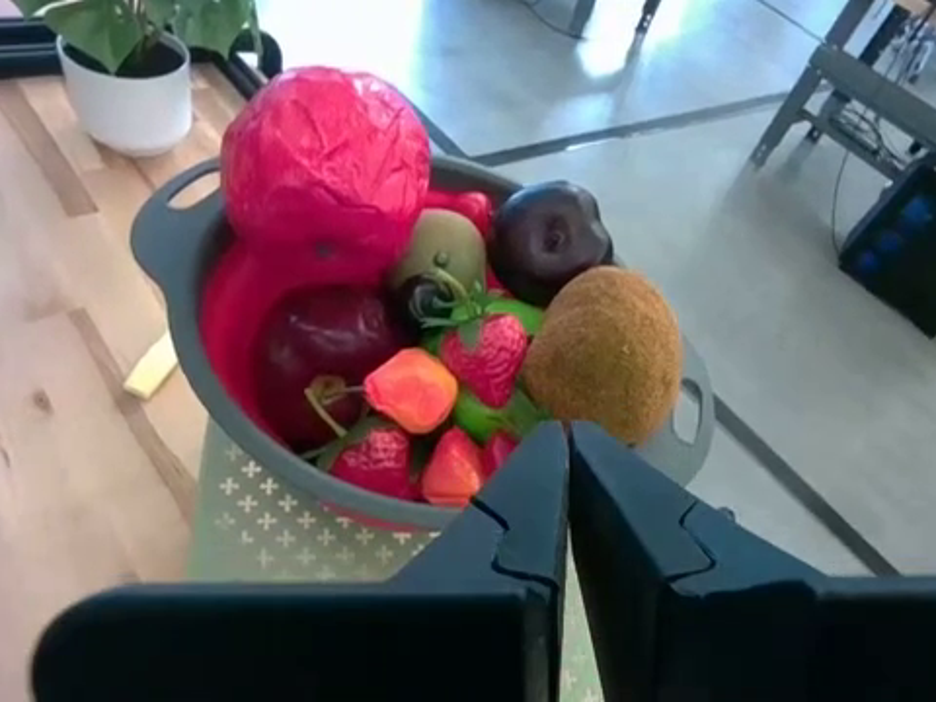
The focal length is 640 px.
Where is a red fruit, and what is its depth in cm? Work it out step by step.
Location: (480, 359)
Opposite edges: (462, 382), (520, 324)
Apparent span = √((520 − 462)² + (382 − 324)²) = 82 px
True span ≈ 3.0 cm
Distance = focal length × true span ÷ apparent span = 640 × 3.0 ÷ 82 = 23.4 cm
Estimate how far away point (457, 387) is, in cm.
23.7
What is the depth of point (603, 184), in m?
2.461
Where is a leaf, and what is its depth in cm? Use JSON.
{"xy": [86, 32], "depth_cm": 43.0}
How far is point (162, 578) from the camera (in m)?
0.358
